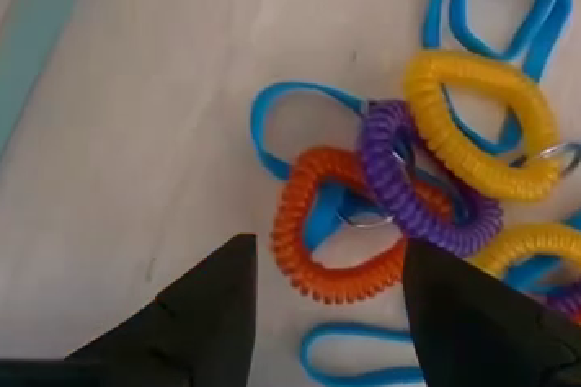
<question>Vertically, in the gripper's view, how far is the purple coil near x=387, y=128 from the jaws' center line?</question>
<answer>Up by 1.3 cm.</answer>
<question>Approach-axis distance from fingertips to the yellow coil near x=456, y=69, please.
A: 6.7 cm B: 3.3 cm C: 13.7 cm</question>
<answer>A: 6.7 cm</answer>
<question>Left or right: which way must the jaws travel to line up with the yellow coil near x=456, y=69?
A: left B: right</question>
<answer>B: right</answer>
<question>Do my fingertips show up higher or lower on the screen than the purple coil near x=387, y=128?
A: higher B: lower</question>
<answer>B: lower</answer>
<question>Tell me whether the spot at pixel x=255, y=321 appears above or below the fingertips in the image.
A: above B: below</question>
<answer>B: below</answer>
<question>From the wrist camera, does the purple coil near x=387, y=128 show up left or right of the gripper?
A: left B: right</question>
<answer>B: right</answer>
